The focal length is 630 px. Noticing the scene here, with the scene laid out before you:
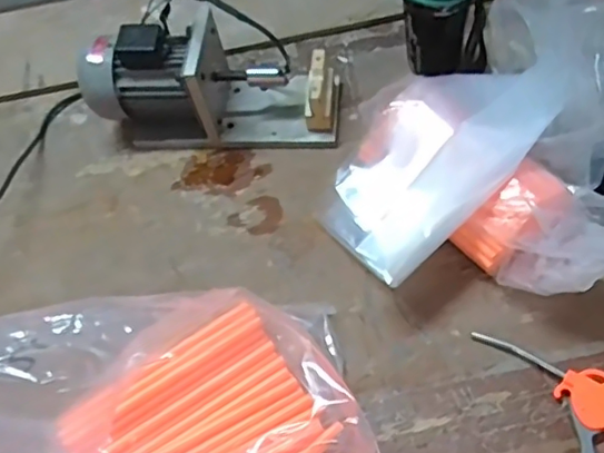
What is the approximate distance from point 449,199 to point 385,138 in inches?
4.87

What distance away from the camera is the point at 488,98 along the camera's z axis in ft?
2.313

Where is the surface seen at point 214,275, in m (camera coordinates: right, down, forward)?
(-0.096, 0.055, 0.721)

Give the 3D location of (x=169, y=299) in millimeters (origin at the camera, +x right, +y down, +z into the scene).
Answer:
(-98, 55, 487)

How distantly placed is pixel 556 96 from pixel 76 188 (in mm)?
571

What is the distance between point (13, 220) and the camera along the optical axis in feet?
2.596

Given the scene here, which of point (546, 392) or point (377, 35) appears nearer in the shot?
point (546, 392)

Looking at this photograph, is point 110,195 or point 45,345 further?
point 110,195

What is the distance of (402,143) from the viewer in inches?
27.02

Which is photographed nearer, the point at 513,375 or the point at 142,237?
the point at 513,375

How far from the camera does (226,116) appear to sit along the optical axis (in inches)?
32.14

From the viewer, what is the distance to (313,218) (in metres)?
0.729

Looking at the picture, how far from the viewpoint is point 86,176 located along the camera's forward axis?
2.682 feet

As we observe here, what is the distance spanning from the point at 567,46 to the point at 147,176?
0.503 meters

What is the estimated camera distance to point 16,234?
0.780 metres

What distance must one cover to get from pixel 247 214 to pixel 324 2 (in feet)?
1.211

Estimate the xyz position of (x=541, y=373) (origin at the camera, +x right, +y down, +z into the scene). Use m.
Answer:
(0.235, 0.145, 0.596)

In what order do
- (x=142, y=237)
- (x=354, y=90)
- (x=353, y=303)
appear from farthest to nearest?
(x=354, y=90) → (x=142, y=237) → (x=353, y=303)

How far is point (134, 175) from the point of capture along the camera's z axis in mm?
804

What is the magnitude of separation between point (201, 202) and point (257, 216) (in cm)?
7.2

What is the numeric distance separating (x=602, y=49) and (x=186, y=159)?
1.669 feet

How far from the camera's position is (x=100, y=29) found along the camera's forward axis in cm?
92.9

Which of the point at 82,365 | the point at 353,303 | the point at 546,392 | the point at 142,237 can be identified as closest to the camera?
the point at 82,365
